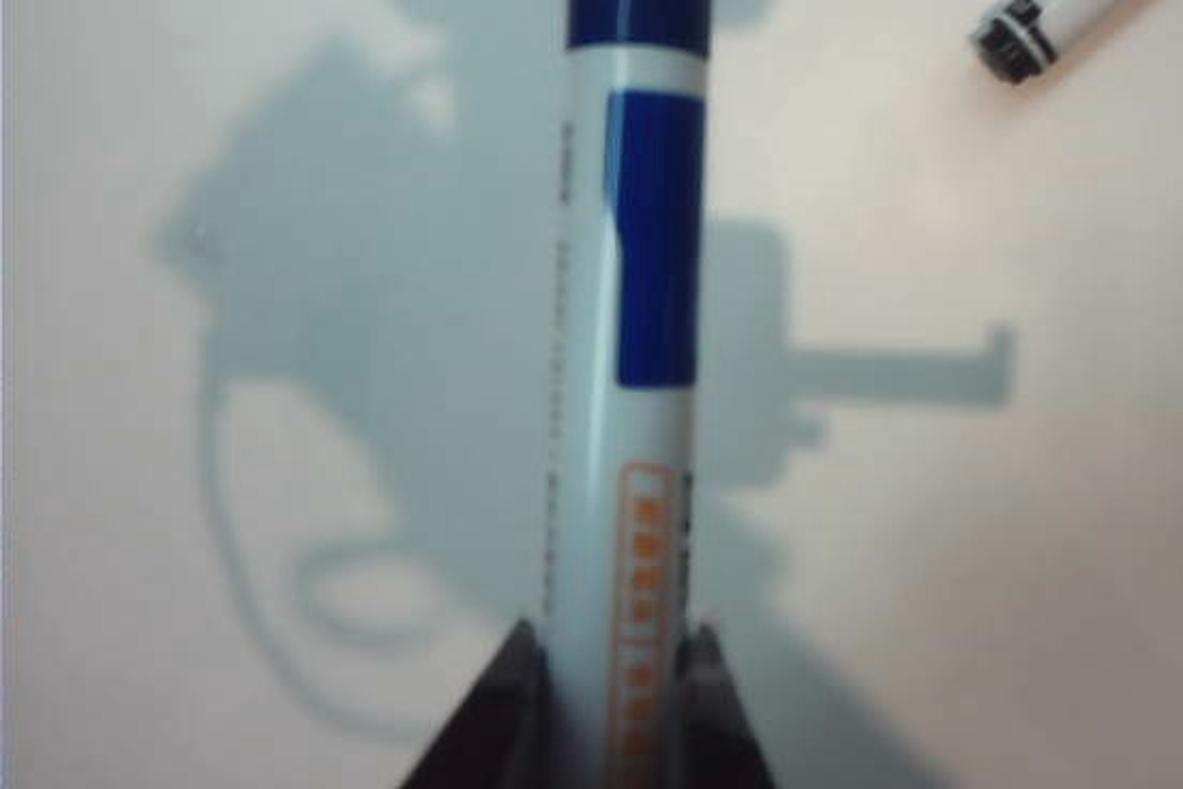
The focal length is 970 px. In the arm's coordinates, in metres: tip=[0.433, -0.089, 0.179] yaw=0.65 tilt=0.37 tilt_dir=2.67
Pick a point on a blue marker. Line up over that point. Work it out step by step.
Blue marker: at (635, 275)
Where the gripper would land: (608, 666)
Offset right in the image ~ 0.002 m
Offset up in the image ~ 0.040 m
Image right, in the arm's axes = (cos(yaw), sin(yaw)) = (cos(0.65), sin(0.65)) = (0.796, 0.605)
Image up, in the arm's axes = (-sin(yaw), cos(yaw)) = (-0.605, 0.796)
Move = offset right * image right + offset up * image up = 0.002 * (0.796, 0.605) + 0.040 * (-0.605, 0.796) = (-0.023, 0.033) m
Target = tip + move = (0.433, -0.089) + (-0.023, 0.033) = (0.410, -0.056) m
Length of the move = sqrt((-0.023)**2 + 0.033**2) = 0.040 m
Lined up before the move (within 0.02 m)? 0.040 >= 0.02, so no
